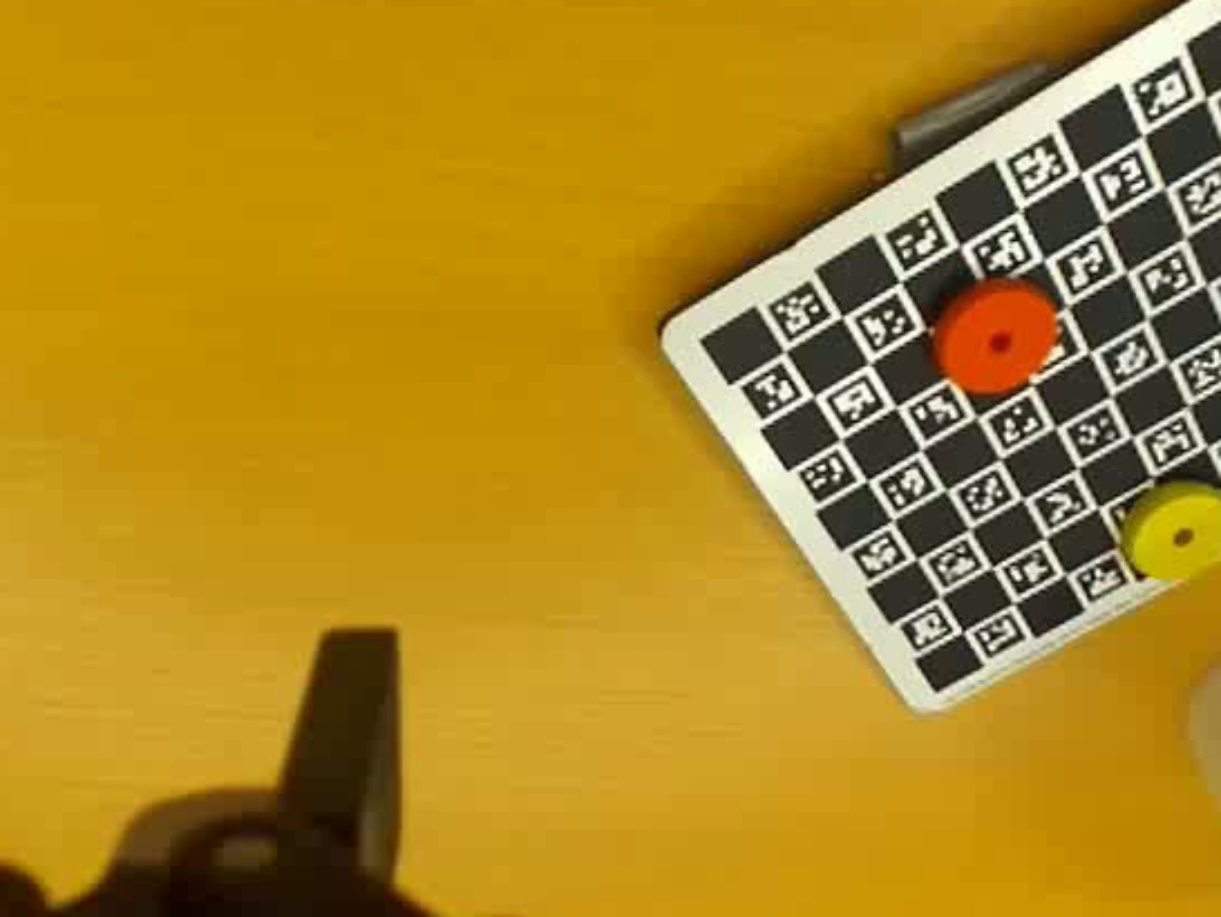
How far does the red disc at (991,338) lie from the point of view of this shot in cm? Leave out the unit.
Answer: 50.1
